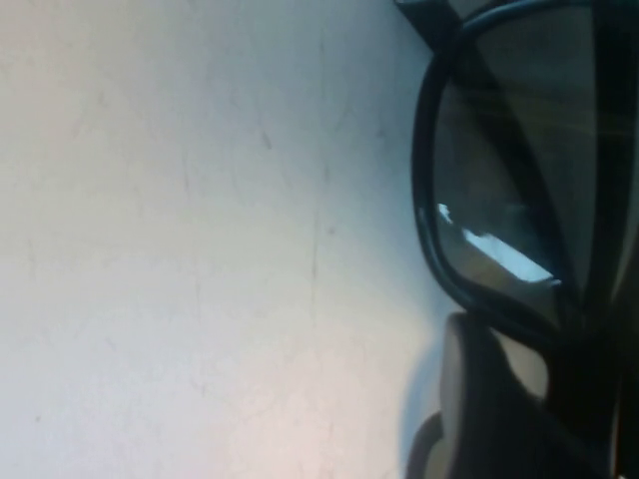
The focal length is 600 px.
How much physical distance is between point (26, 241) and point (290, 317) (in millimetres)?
63

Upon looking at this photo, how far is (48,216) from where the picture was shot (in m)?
0.138

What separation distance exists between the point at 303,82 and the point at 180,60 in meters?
0.027

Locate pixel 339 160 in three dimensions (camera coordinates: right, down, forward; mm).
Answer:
(5, -20, 129)

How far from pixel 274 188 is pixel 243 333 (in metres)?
0.036

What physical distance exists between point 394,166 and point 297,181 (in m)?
0.022

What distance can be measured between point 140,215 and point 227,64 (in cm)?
3.9

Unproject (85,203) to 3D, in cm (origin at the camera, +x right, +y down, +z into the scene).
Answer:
(-5.2, -1.1, 13.7)

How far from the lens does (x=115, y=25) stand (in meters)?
0.128

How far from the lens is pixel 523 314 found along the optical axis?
0.411 feet

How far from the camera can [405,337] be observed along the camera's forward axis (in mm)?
142

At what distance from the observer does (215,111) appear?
0.132 meters

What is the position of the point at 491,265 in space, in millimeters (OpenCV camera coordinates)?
(36, 3, 126)

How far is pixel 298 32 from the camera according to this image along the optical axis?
0.128 metres

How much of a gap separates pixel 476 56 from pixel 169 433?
0.113m

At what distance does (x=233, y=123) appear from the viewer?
13.3cm

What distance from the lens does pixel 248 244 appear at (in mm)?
140

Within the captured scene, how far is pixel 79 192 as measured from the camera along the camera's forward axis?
136mm
